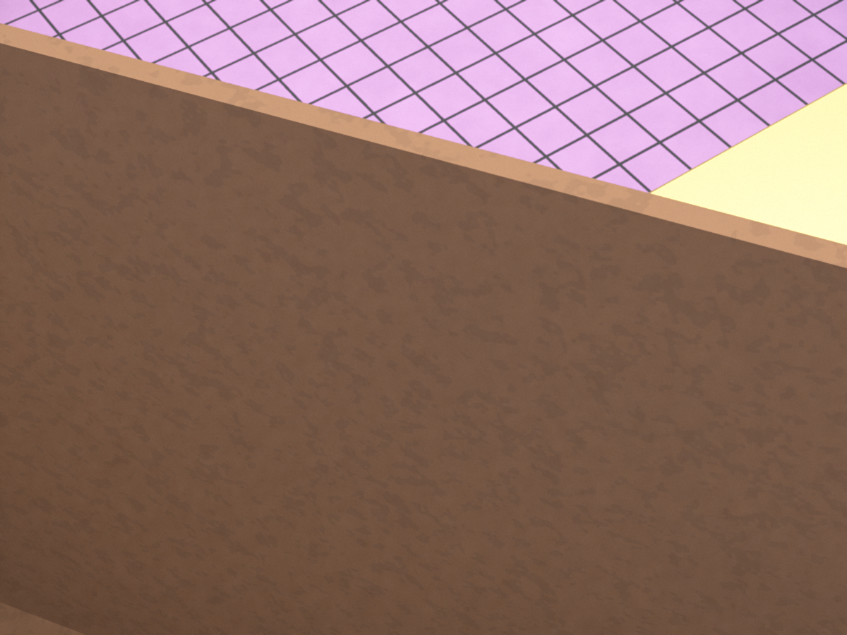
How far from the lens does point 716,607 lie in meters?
0.275

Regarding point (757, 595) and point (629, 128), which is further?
point (629, 128)

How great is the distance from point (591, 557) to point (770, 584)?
3.3 cm

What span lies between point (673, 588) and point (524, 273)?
80mm

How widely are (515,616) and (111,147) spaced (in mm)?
128

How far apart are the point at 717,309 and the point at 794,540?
0.055 m

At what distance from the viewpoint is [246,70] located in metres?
1.624

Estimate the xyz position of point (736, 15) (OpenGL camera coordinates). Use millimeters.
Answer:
(338, 326, -1652)

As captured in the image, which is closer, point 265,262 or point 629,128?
point 265,262

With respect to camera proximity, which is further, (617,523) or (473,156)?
(617,523)

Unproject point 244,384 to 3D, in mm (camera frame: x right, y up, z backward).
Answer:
(-33, -12, -282)

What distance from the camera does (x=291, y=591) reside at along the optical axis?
341 mm

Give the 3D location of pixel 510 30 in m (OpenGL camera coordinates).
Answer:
(0.094, 0.309, -1.649)

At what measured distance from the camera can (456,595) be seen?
0.311 meters

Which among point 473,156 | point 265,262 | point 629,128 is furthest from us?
point 629,128

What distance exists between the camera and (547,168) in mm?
213

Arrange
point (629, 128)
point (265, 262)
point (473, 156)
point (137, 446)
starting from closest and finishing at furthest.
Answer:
point (473, 156), point (265, 262), point (137, 446), point (629, 128)

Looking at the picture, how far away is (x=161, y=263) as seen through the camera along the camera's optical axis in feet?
0.862

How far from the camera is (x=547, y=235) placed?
8.59 inches

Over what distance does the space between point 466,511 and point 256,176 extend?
0.275 ft

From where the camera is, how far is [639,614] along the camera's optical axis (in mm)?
288

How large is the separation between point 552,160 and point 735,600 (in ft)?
4.169

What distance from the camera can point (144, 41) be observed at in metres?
1.660
